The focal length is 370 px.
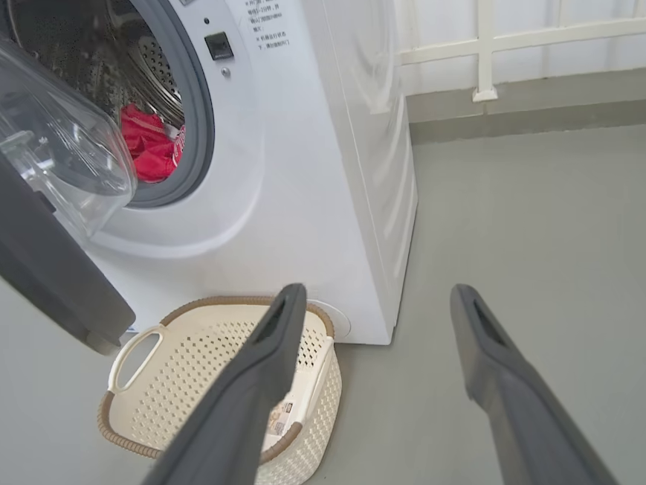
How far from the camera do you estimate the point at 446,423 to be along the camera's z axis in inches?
18.69

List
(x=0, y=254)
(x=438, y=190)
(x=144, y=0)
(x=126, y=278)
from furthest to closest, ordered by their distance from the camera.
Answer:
(x=438, y=190), (x=126, y=278), (x=144, y=0), (x=0, y=254)

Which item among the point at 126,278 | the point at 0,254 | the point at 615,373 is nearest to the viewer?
the point at 0,254

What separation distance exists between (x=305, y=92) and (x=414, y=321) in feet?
1.417

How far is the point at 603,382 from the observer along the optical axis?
0.449m

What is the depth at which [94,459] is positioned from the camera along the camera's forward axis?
0.596 m

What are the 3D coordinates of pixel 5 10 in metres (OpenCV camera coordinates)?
(-0.398, -0.292, 0.496)

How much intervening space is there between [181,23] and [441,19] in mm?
1031

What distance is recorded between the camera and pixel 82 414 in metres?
0.677

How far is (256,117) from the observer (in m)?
0.400

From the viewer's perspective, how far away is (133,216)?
0.562 metres

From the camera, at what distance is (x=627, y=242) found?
0.627m

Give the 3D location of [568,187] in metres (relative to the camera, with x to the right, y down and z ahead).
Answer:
(0.576, -0.131, 0.806)

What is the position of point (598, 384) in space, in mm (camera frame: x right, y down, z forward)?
(381, 196, 450)

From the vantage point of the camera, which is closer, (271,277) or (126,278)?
(271,277)

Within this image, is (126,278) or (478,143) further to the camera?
(478,143)

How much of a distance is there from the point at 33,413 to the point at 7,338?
1.073ft

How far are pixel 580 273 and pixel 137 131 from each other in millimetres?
771

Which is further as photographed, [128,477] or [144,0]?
[128,477]

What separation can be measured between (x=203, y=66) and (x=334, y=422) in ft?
1.514

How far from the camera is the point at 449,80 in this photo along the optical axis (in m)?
1.255

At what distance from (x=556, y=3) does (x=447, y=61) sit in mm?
344

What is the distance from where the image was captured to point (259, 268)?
0.530m
